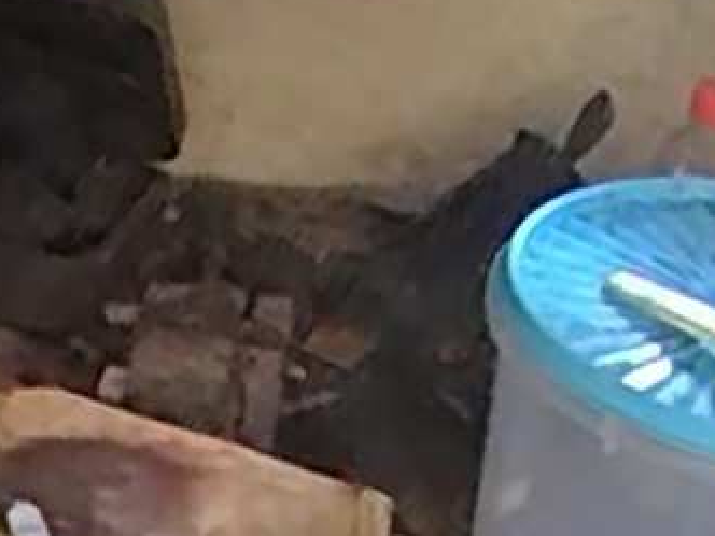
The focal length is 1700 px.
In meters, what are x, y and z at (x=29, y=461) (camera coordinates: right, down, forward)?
(-0.145, 0.086, 0.739)

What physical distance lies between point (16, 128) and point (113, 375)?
17.3 centimetres

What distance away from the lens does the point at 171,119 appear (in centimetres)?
97.9

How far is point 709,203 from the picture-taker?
29.97 inches

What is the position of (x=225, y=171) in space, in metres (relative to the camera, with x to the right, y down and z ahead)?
(-0.092, -0.067, 1.175)

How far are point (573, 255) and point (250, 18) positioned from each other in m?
0.457

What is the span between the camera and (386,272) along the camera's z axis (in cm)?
101.3

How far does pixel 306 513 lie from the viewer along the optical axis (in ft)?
2.436

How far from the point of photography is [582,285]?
69.2cm

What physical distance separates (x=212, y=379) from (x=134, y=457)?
11.8cm

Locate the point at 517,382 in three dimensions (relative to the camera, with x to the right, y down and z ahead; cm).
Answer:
(6.2, 4.5, 67.0)

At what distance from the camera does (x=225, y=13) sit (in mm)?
1107

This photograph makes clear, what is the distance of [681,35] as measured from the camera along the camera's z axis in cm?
106.0

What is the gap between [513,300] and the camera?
66.0cm

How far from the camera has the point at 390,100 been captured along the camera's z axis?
1.140 m

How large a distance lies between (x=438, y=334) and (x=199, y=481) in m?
0.239

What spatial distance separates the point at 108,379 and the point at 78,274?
64 mm
